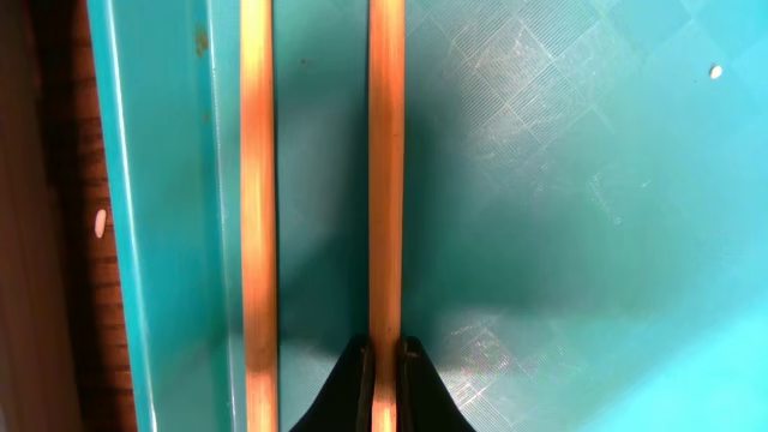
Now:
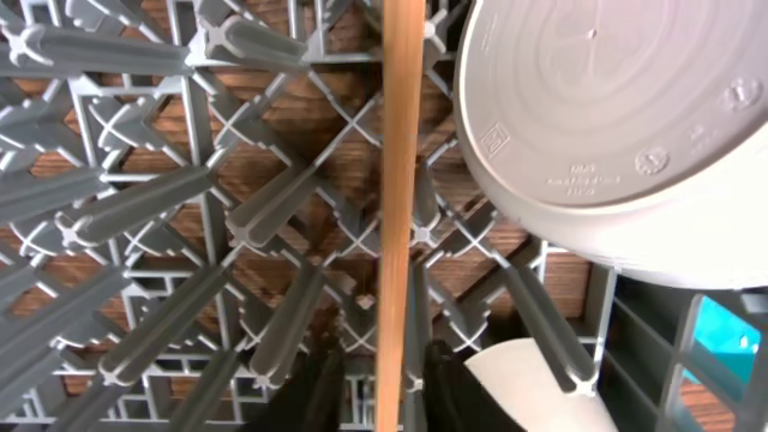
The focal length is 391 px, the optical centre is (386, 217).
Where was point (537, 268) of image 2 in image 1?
out of view
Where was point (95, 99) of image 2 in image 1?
out of view
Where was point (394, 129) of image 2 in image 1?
moved
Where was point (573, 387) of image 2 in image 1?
out of view
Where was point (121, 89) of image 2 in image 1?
out of view
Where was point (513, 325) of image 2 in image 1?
out of view
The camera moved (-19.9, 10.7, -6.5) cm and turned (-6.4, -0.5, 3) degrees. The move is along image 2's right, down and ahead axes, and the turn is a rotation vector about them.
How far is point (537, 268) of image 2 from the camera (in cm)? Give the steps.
Same point in image 1: out of view, so can't triangulate
Depth by eye: about 20.2 cm
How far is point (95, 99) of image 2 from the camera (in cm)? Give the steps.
Same point in image 1: out of view, so can't triangulate
Depth by eye: about 17.9 cm
